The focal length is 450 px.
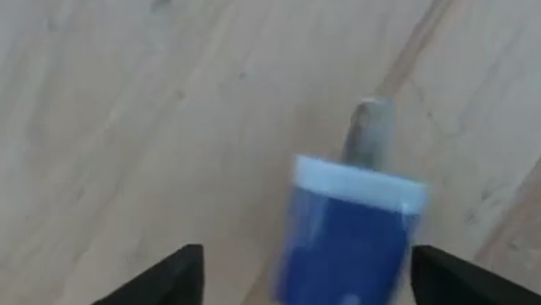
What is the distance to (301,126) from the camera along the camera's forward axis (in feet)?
0.39

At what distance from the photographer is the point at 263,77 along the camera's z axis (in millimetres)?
118

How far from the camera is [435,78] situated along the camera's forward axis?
11.4cm

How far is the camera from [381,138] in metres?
0.12

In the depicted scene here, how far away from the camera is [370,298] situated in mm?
90

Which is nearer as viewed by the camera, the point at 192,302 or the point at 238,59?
the point at 192,302

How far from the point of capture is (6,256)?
0.413 ft

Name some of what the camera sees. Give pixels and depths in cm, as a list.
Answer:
- metal prong [367,138]: 11.6 cm

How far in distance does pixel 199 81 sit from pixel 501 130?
78 mm

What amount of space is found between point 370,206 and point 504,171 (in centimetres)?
4.8

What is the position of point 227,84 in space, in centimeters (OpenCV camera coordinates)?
(-1.1, -1.8, 11.8)

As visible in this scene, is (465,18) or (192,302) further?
(465,18)

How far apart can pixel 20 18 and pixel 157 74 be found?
0.134ft

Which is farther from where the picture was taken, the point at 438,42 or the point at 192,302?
the point at 438,42

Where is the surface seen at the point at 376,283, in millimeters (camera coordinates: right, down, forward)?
(21, 26, 89)

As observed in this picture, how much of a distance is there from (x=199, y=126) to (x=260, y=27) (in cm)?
3.0

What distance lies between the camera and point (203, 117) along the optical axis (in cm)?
11.9

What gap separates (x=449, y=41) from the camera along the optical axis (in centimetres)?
11.3
